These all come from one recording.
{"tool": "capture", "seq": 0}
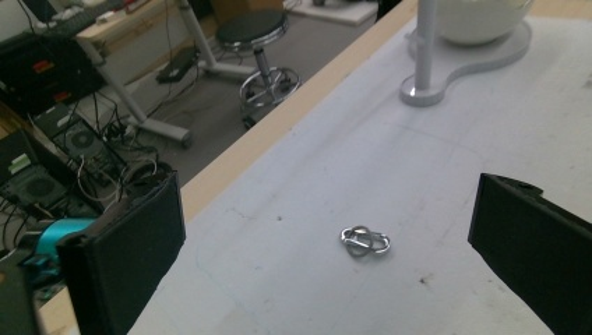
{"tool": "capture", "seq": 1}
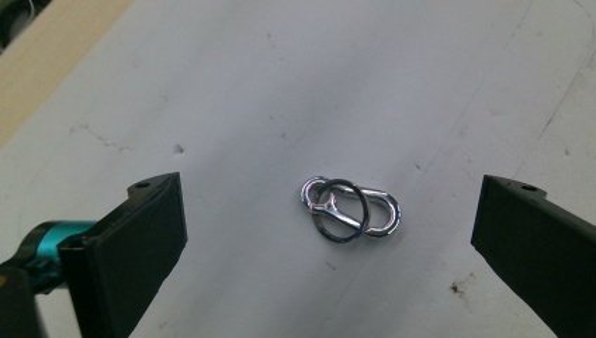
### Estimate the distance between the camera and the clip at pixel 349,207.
0.154 metres

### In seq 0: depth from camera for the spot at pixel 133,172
1.455 metres

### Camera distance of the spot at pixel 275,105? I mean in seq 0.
1.539 metres

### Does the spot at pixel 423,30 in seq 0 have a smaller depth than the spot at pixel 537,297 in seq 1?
nope

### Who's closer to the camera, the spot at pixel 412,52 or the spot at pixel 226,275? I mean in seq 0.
the spot at pixel 226,275

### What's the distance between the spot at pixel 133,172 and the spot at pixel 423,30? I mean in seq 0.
1.455 metres

